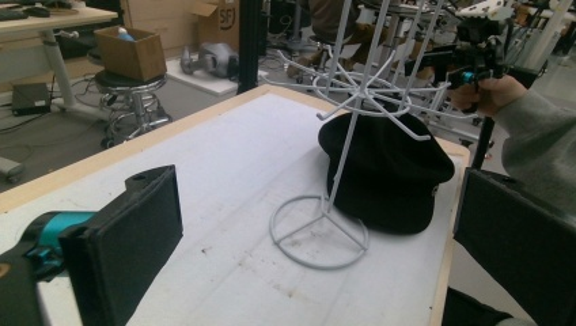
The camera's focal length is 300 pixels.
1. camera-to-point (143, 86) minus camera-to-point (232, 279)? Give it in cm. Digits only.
100.8
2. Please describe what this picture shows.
A black cap and a white wire rack are on a white table with a wooden edge, with dark gripper jaws in the foreground, a person's hand at the right, and a cluttered workspace with a stool and boxes behind.
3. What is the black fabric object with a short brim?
A black cap
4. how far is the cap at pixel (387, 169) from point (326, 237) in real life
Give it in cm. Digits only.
13.6
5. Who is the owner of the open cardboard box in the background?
The photo does not show who owns the cardboard box.
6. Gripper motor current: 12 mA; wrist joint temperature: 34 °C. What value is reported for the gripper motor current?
The reported gripper motor current is 12 mA.
